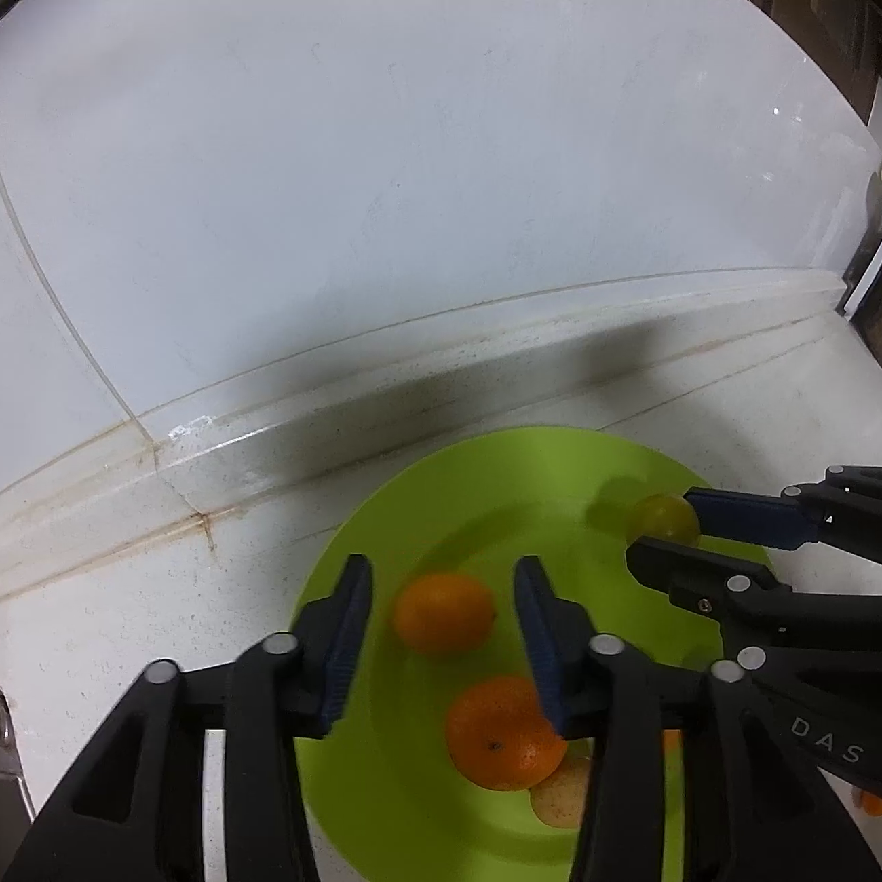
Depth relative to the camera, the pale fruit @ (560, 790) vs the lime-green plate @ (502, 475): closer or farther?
Closer.
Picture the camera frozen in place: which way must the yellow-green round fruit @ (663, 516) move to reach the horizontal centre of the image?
Left.
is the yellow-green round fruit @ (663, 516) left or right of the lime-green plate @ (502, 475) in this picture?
Right.
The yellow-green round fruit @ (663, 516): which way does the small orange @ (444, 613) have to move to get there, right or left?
Right.
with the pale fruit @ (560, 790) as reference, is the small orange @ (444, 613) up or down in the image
Up.
